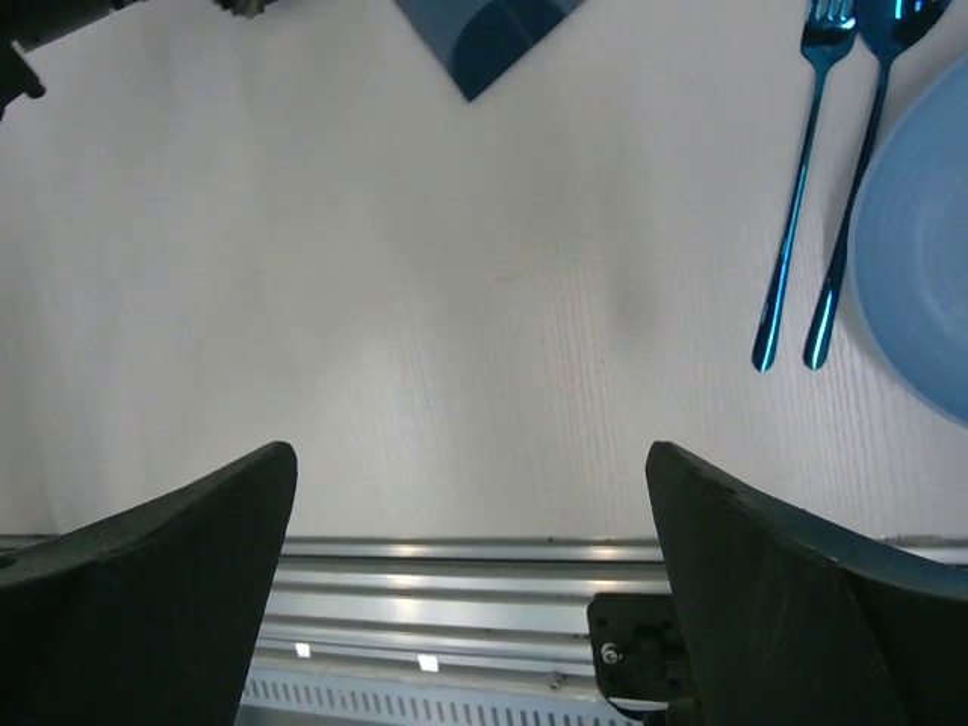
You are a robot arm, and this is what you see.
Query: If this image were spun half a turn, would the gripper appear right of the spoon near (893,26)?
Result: yes
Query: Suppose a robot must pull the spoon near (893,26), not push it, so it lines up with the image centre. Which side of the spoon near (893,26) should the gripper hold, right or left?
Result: left
